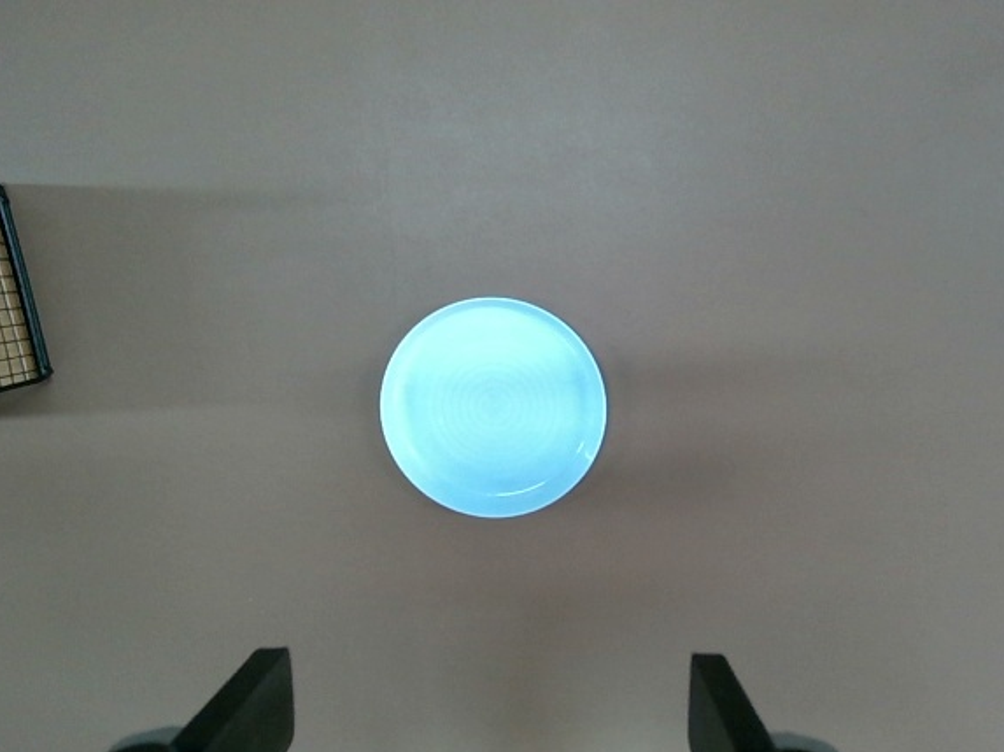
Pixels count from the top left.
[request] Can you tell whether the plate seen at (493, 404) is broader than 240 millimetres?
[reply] no
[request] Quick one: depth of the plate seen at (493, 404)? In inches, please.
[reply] The depth is 22.4 inches.
